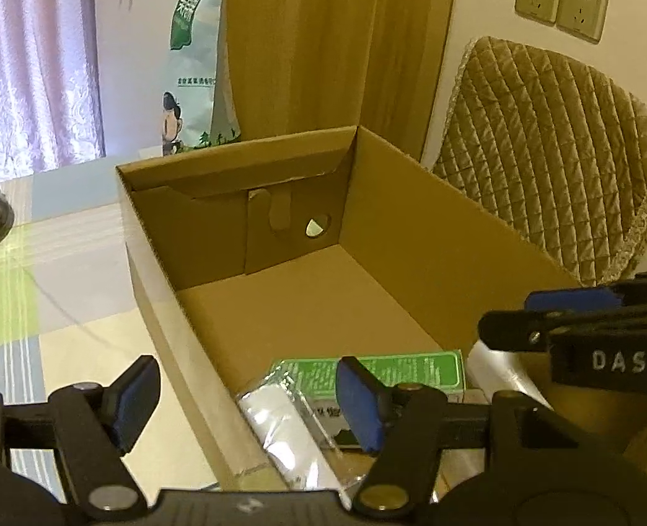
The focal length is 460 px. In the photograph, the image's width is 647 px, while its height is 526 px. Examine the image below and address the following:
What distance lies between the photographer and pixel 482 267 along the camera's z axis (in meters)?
0.32

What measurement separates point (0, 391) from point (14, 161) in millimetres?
1220

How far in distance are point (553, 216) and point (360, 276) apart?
41.1 centimetres

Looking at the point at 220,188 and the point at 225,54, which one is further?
the point at 225,54

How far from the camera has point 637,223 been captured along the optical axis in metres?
0.54

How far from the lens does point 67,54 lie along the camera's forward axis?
107.8cm

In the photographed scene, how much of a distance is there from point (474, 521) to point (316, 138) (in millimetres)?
342

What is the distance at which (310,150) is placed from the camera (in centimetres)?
37.0

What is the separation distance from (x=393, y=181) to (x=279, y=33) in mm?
370

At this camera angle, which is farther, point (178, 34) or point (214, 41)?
point (178, 34)

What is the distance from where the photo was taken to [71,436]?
2.78 inches

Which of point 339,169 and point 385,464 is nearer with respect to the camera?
point 385,464

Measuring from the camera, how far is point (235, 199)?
0.36 meters

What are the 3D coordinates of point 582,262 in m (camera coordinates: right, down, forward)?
(0.399, 0.001, 0.628)

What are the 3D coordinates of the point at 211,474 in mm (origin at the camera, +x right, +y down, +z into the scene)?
(-67, 134, 264)

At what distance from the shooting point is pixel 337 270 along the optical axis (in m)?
0.44

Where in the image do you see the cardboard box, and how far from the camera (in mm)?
[433,240], 353 mm

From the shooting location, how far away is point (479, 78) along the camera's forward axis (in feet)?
2.34
